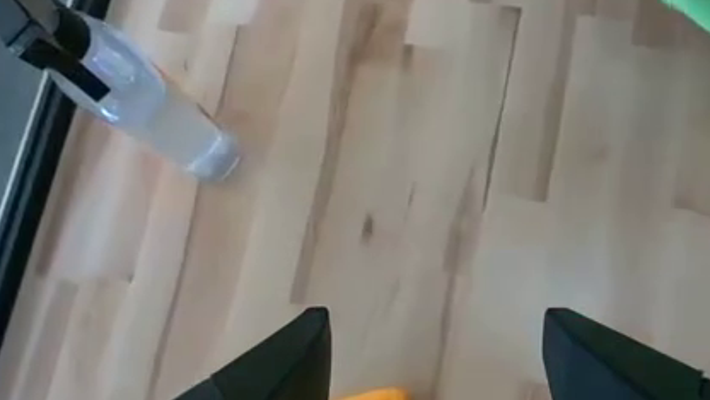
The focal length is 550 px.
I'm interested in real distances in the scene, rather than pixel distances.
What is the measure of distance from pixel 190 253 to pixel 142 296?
0.051 metres

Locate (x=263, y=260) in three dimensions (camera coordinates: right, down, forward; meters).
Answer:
(-0.071, 0.048, 0.437)

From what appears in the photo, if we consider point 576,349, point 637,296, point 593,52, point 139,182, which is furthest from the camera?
point 139,182

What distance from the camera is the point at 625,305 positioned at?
1.239 feet

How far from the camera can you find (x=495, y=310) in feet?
1.295

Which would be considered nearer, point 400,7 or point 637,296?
point 637,296

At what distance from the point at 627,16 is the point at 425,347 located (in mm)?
300

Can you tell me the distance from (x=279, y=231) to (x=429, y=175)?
12.6 centimetres

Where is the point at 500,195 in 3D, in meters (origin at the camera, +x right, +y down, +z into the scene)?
(0.111, -0.003, 0.413)

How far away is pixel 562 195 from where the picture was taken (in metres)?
0.405

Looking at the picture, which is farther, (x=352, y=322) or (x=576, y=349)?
(x=352, y=322)

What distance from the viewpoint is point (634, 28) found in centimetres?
42.4

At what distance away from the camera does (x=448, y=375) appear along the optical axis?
391mm

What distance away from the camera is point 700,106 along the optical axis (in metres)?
0.400

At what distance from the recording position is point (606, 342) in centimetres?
8.4

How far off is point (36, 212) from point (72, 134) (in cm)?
7.3

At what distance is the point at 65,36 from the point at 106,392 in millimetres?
277

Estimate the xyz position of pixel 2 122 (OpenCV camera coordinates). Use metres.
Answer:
(-0.954, -0.208, 1.567)

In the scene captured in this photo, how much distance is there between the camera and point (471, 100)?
0.436m

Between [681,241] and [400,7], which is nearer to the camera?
[681,241]

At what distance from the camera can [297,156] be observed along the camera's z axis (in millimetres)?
452

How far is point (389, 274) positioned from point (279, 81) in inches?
7.35

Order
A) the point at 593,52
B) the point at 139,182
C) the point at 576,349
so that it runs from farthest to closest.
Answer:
the point at 139,182 → the point at 593,52 → the point at 576,349
